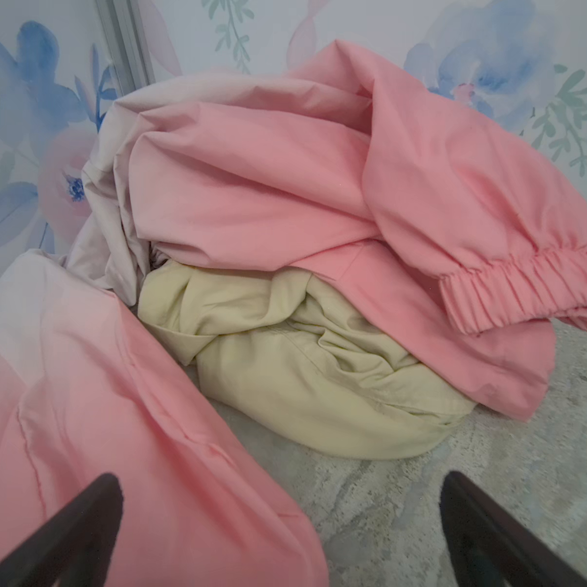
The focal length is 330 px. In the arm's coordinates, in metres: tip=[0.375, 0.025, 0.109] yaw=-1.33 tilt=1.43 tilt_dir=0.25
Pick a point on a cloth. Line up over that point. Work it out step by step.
Cloth: at (290, 355)
Going straight down, the gripper lands at: (287, 555)
Error right in the image: about 0.004 m
Error up in the image: about 0.102 m
Image right, in the arm's axes = (cos(yaw), sin(yaw)) = (cos(-1.33), sin(-1.33)) = (0.238, -0.971)
Image up, in the arm's axes = (-sin(yaw), cos(yaw)) = (0.971, 0.238)
Move = error right * image right + error up * image up = 0.004 * (0.238, -0.971) + 0.102 * (0.971, 0.238) = (0.100, 0.020) m
New position = tip + move = (0.375, 0.025) + (0.100, 0.020) = (0.475, 0.045) m
Length of the move = sqrt(0.100^2 + 0.020^2) = 0.102 m
Lined up before the move (within 0.02 m)? 0.102 >= 0.02, so no
